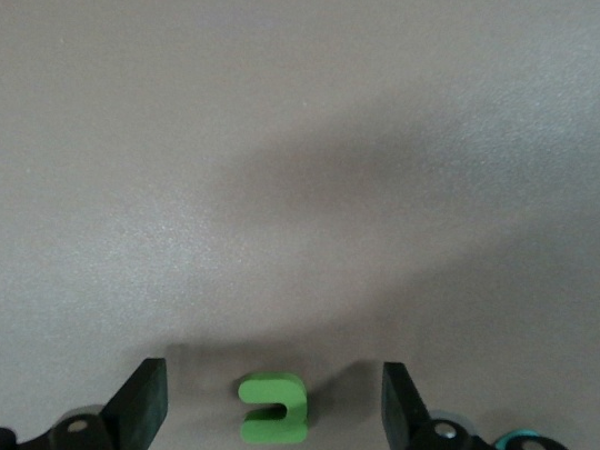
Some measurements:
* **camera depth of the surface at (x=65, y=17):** 6 inches.
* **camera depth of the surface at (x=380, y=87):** 6 inches.
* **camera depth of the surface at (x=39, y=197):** 6 inches.
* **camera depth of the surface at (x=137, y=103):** 6 inches.
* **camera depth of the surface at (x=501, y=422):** 6 inches.
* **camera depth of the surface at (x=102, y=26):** 6 inches.
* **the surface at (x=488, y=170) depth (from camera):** 6 inches.
